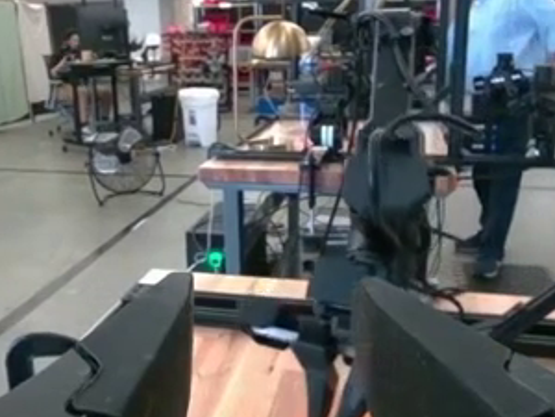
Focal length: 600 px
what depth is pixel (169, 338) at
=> 0.08 meters.
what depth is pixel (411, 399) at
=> 0.09 meters.
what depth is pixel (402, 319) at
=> 0.09 meters.
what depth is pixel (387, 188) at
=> 0.43 meters.
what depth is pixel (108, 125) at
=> 5.18 meters.
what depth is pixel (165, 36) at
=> 5.33 meters.
